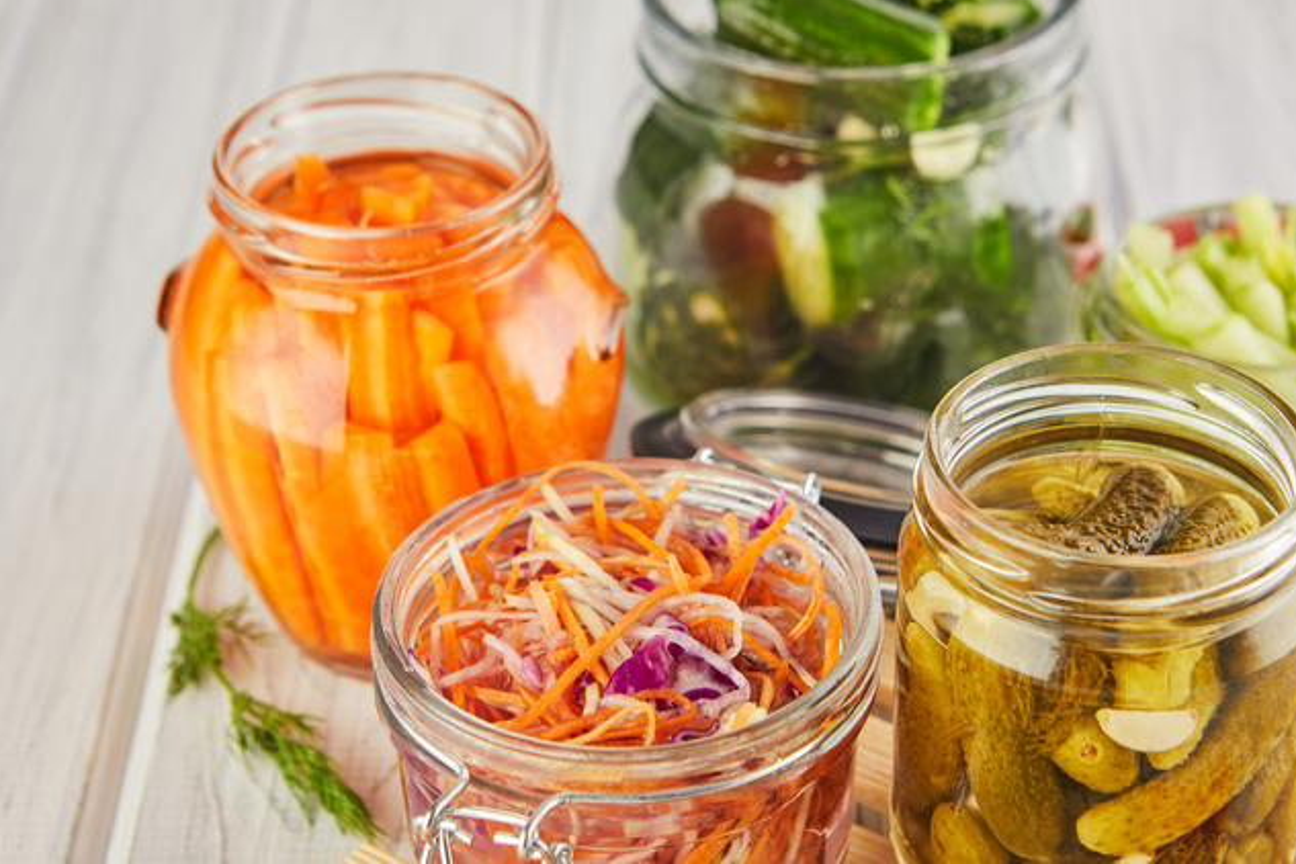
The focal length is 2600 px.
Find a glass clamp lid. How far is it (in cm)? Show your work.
Pixel: (805, 449)
Edges: (637, 422), (910, 488)
Apparent span = sqrt((910 - 637)^2 + (488 - 422)^2) = 281 px
True span: about 6.7 cm
Depth = focal length * true span / apparent span = 2600 * 6.7 / 281 = 62.0 cm
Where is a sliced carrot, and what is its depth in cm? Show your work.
Pixel: (261, 504)
Edges: (220, 355), (310, 648)
Apparent span = sqrt((310 - 220)^2 + (648 - 355)^2) = 307 px
True span: about 6.6 cm
Depth = focal length * true span / apparent span = 2600 * 6.6 / 307 = 55.9 cm
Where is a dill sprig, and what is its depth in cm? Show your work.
Pixel: (256, 713)
Edges: (183, 602), (363, 836)
Apparent span = sqrt((363 - 183)^2 + (836 - 602)^2) = 295 px
True span: about 6.5 cm
Depth = focal length * true span / apparent span = 2600 * 6.5 / 295 = 57.3 cm
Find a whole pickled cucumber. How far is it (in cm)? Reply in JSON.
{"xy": [1202, 768], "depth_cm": 45.9}
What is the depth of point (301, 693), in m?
0.595
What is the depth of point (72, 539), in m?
0.647
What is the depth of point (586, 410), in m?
0.573
